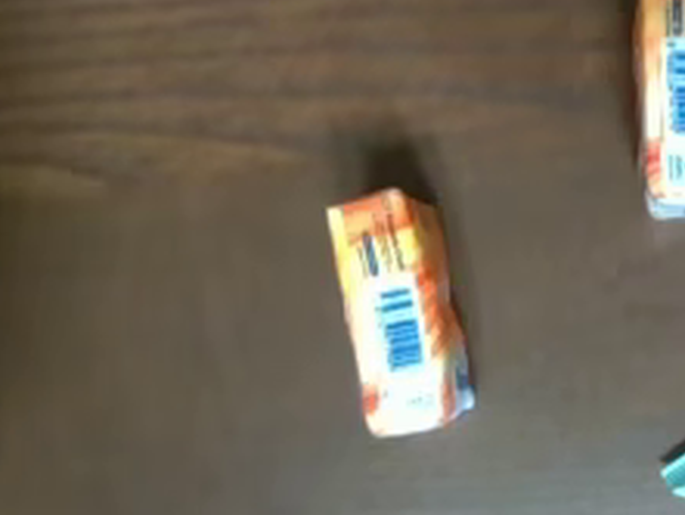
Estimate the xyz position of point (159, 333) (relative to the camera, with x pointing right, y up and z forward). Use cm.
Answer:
(-6.6, -2.9, 38.3)

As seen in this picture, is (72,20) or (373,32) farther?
(72,20)

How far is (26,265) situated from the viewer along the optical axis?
39.7 cm

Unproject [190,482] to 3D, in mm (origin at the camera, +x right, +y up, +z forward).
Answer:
(-55, -84, 377)

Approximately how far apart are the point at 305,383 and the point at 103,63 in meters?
0.140

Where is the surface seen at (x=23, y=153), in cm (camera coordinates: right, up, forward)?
(-11.8, 3.8, 39.9)

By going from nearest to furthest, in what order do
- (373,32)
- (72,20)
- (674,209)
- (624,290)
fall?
(674,209)
(624,290)
(373,32)
(72,20)

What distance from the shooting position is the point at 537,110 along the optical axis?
1.172 ft

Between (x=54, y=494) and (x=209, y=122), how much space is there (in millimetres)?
151

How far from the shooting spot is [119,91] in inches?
15.45

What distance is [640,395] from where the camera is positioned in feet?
1.124

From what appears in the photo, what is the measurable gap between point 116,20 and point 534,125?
160 mm

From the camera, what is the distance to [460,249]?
360 millimetres

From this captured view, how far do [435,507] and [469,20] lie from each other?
0.174 metres

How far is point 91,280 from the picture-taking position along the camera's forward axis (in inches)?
15.37

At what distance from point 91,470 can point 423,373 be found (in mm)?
148

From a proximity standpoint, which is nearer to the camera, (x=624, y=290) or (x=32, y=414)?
(x=624, y=290)

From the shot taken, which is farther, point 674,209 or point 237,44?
point 237,44

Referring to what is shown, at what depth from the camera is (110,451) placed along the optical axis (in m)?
0.385

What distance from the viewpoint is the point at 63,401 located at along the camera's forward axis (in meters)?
0.390

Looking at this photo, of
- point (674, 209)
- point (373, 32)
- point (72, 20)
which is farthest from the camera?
point (72, 20)

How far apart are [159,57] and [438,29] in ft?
0.340

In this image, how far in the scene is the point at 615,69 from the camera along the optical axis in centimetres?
35.2
